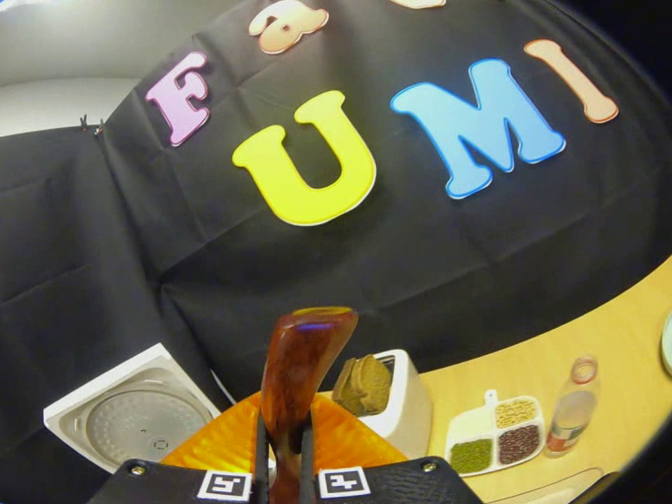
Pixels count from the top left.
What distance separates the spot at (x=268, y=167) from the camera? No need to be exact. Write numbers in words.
Seventy centimetres.
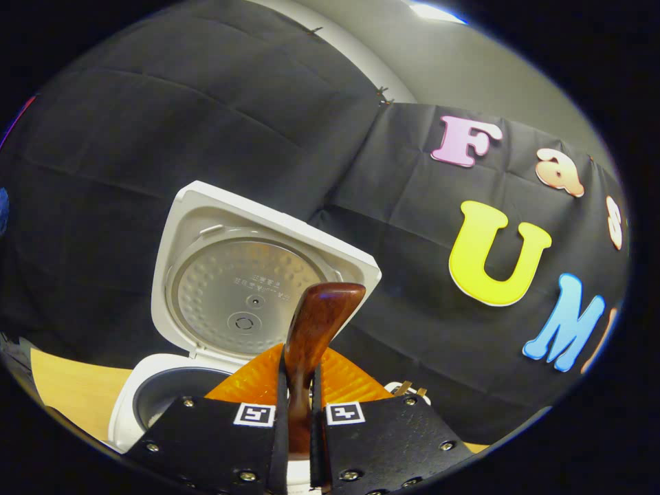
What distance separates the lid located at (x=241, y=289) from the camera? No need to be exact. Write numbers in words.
Twenty-three centimetres.
